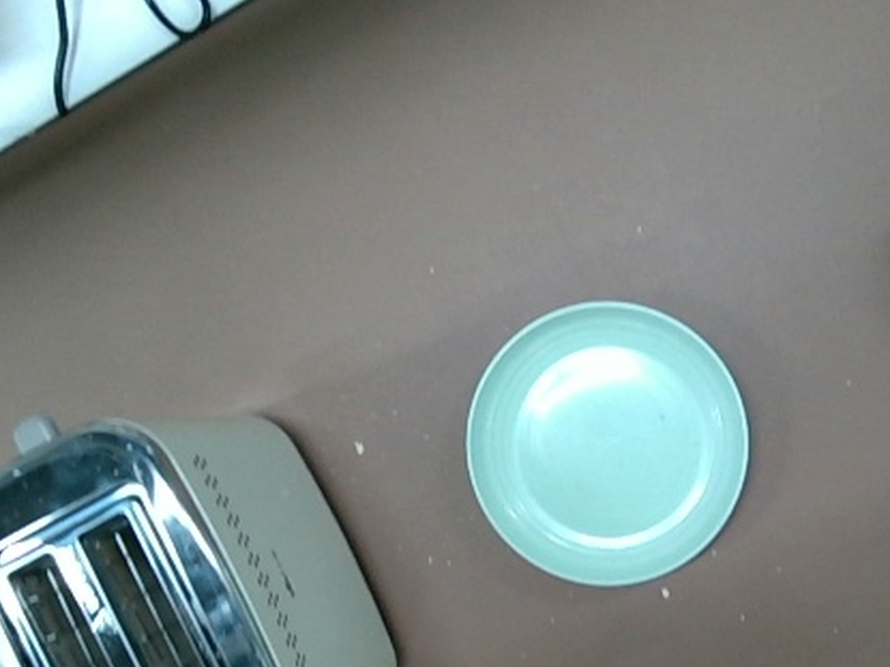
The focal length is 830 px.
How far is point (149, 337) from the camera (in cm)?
65.0
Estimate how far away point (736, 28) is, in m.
0.578
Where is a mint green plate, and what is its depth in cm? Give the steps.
Position in the image: (607, 427)
Endpoints: (607, 303), (607, 584)
Span in the image = 584 - 303 = 281 px
Actual span ~ 19.9 cm
Distance = focal length * actual span / span in the image = 830 * 19.9 / 281 = 58.8 cm
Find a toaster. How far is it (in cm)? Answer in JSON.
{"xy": [164, 580], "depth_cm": 46.1}
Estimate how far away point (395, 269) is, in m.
0.621
